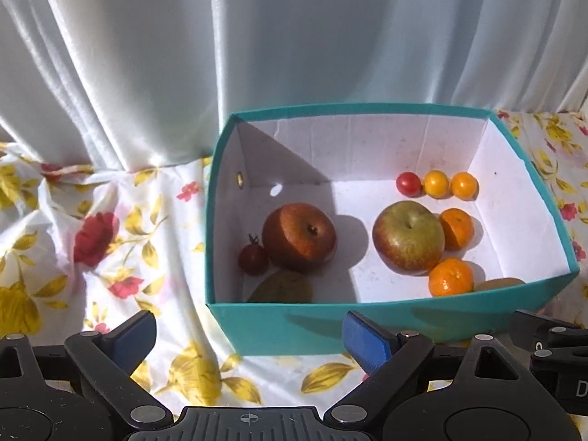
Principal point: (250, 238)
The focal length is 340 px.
xyz of the red apple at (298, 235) relative to the camera, in centimeters, axes x forward, y right, z up. 28.7, 4.3, -0.2
What are the camera-frame x, y, z coordinates of the kiwi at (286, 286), in centimeters? The axes are x forward, y right, z up. 28.0, 3.2, -4.4
